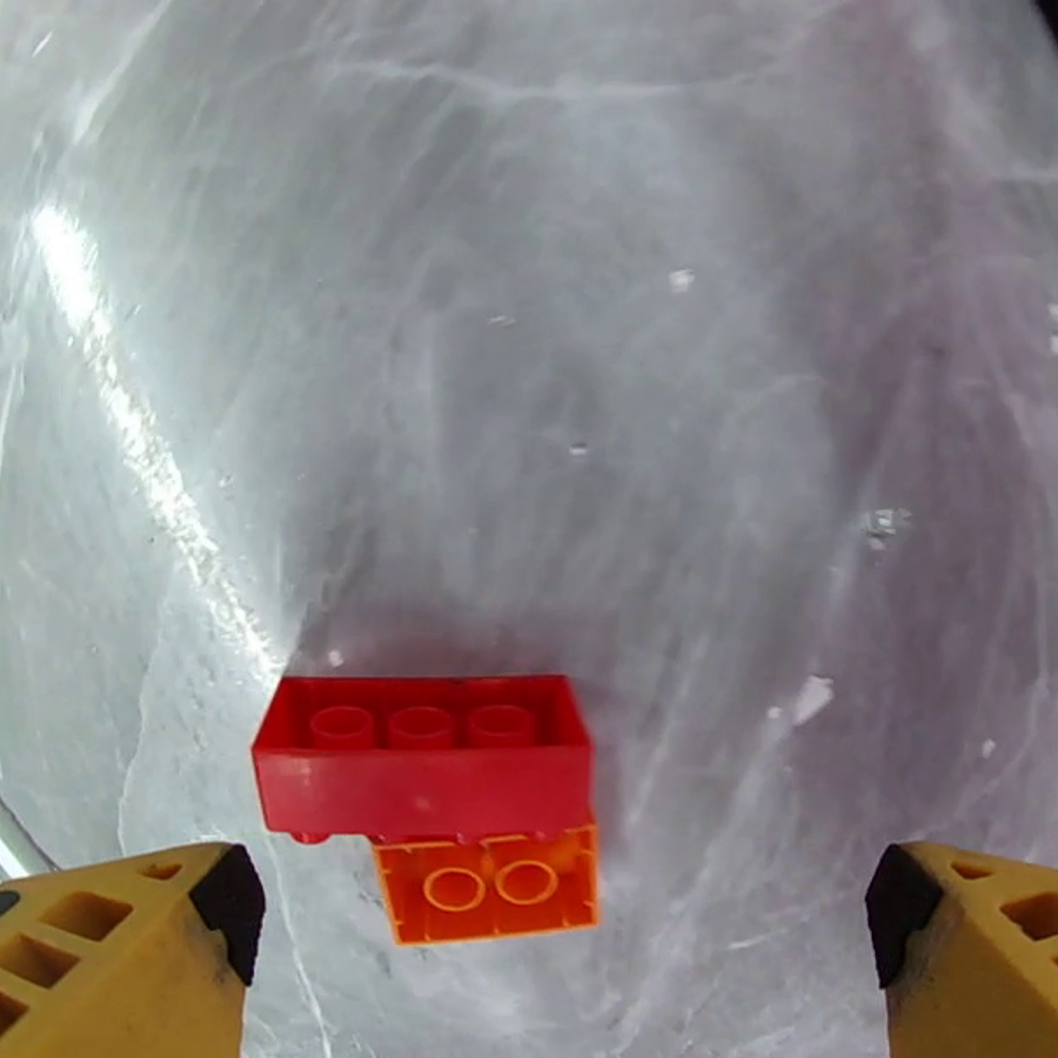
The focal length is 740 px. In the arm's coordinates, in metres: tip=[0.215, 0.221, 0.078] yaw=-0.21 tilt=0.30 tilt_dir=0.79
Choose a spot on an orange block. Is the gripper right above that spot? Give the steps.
Orange block: at (514, 883)
Going straight down, the gripper lands at: (536, 758)
Gap right in the image ≈ -0.005 m
Gap up in the image ≈ -0.039 m
Image right, in the arm's axes = (cos(yaw), sin(yaw)) = (cos(-0.21), sin(-0.21)) = (0.978, -0.208)
Image up, in the arm's axes = (-sin(yaw), cos(yaw)) = (0.208, 0.978)
Move = gap right × image right + gap up × image up = -0.005 × (0.978, -0.208) + (-0.039) × (0.208, 0.978) = (-0.013, -0.037) m
Target = tip + move = (0.215, 0.221) + (-0.013, -0.037) = (0.202, 0.184) m
Length of the move = √((-0.013)² + (-0.037)²) = 0.039 m
Lined up (within 0.02 m)? 0.039 ≥ 0.02, so no
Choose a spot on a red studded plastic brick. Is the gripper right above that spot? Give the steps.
Red studded plastic brick: at (378, 757)
Going straight down, the gripper lands at: (536, 758)
Gap right in the image ≈ -0.028 m
Gap up in the image ≈ 0.002 m
Image right, in the arm's axes = (cos(yaw), sin(yaw)) = (cos(-0.21), sin(-0.21)) = (0.978, -0.208)
Image up, in the arm's axes = (-sin(yaw), cos(yaw)) = (0.208, 0.978)
Move = gap right × image right + gap up × image up = -0.028 × (0.978, -0.208) + 0.002 × (0.208, 0.978) = (-0.027, 0.008) m
Target = tip + move = (0.215, 0.221) + (-0.027, 0.008) = (0.188, 0.229) m
Length of the move = √((-0.027)² + 0.008²) = 0.028 m
Lined up (within 0.02 m)? 0.028 ≥ 0.02, so no
